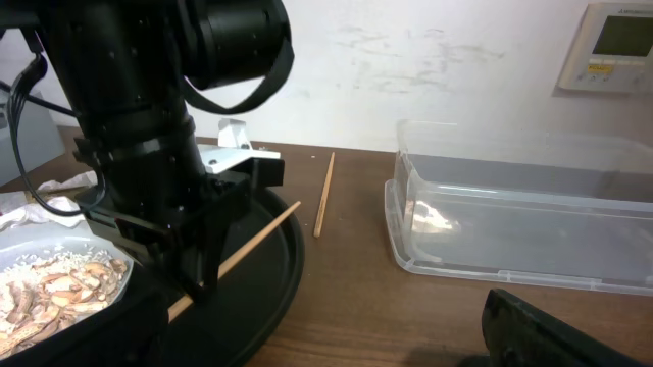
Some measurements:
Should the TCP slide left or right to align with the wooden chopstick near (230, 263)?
My answer: left.
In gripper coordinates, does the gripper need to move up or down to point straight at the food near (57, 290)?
It's down in the gripper's frame.
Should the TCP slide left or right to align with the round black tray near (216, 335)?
My answer: left.
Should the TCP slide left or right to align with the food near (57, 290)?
My answer: left.
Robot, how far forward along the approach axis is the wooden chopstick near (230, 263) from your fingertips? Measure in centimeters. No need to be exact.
The wooden chopstick near (230, 263) is 19 centimeters ahead.
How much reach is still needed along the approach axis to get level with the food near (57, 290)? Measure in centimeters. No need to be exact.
15 centimeters or so.
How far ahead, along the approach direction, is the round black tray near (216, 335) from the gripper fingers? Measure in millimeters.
Roughly 121 millimeters.
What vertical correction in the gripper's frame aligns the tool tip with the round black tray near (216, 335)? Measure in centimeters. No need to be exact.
Move the gripper 16 centimeters down.
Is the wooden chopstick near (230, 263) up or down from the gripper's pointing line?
Move down.
